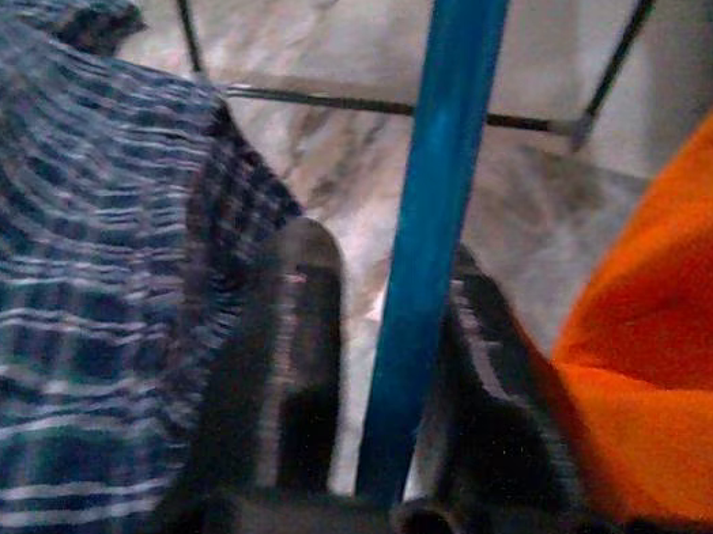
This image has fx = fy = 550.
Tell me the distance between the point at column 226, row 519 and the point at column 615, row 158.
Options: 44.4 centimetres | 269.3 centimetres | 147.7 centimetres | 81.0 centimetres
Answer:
81.0 centimetres
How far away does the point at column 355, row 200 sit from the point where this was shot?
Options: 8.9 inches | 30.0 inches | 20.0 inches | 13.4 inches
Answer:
30.0 inches
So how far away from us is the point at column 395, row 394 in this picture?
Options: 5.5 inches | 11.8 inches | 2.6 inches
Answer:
2.6 inches
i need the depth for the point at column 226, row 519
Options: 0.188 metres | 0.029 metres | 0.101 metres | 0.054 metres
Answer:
0.054 metres
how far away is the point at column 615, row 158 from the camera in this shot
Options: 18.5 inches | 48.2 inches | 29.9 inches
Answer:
29.9 inches
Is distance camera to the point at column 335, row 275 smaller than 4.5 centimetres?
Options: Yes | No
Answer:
No
